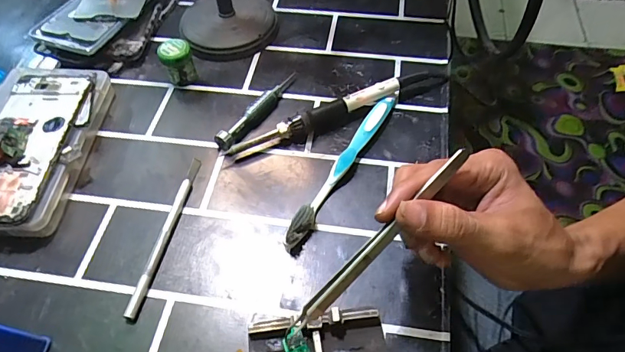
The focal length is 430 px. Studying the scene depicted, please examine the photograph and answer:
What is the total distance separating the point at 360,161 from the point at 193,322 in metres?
0.187

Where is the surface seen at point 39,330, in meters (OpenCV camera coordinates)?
(-0.191, 0.108, 0.299)

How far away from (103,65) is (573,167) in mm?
1354

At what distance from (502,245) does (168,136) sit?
0.978ft

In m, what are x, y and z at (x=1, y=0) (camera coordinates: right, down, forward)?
(-0.401, -0.227, 0.551)

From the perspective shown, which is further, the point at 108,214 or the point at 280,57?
the point at 280,57

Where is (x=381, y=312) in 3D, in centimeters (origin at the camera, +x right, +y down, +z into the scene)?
(4.8, 9.5, 29.8)

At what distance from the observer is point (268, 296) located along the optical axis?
0.306 meters

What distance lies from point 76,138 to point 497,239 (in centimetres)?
33.9

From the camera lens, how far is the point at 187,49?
0.410m

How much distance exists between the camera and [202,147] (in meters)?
0.389

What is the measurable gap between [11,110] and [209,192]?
0.196 m

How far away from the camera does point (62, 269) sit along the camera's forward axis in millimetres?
323

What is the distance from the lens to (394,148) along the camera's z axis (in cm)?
38.1

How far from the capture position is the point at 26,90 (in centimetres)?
39.1

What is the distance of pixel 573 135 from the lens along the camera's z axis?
1420 mm

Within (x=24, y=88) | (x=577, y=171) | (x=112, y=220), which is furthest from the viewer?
(x=577, y=171)

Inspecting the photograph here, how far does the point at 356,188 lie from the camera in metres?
0.359

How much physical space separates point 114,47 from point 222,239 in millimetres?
259

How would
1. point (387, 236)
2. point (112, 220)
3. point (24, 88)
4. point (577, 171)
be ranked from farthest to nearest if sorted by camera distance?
1. point (577, 171)
2. point (24, 88)
3. point (112, 220)
4. point (387, 236)

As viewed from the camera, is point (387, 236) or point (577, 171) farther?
point (577, 171)

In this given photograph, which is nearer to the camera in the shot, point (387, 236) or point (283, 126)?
point (387, 236)

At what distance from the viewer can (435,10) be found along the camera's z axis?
0.555 metres
